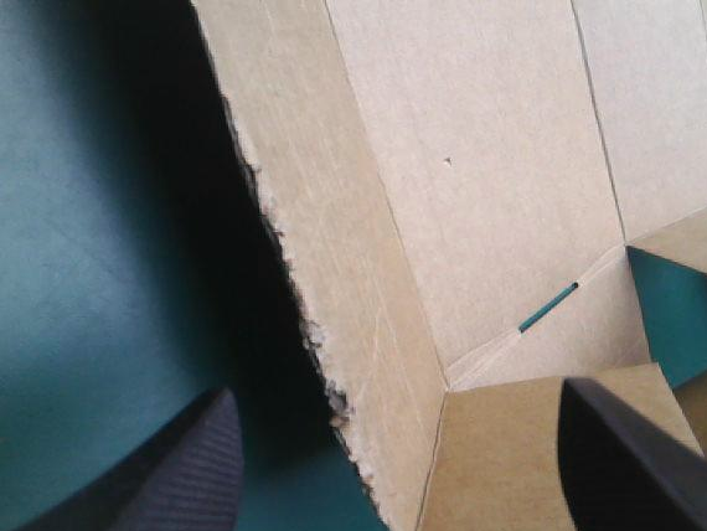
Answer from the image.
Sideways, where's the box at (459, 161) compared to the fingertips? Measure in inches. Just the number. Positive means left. -1.2
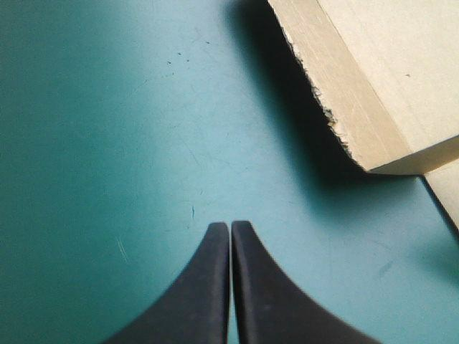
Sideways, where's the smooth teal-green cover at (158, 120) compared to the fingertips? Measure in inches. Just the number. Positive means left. +2.2
